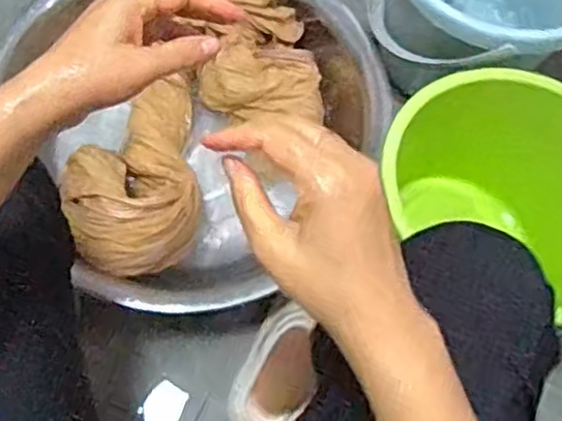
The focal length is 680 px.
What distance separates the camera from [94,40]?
0.360 metres

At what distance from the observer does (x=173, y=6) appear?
0.384 meters

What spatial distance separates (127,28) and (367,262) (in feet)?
0.598

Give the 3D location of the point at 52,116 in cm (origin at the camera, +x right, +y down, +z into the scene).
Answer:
(-12.6, -5.1, 35.7)

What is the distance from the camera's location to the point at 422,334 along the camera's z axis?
1.161ft

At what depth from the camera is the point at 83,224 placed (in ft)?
2.539

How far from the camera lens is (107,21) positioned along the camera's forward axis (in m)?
0.365

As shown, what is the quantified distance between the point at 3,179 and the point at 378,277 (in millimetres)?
204

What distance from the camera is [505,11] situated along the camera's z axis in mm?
1049

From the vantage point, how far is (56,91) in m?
0.351

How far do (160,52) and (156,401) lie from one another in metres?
0.989

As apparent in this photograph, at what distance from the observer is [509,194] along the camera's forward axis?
897 millimetres

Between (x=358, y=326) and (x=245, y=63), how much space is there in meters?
0.621

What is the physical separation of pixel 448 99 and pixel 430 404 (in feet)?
2.215

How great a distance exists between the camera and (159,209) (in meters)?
0.791

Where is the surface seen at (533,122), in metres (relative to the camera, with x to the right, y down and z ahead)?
(0.306, -0.113, 0.880)

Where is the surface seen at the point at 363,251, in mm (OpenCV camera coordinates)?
(37, 18, 336)
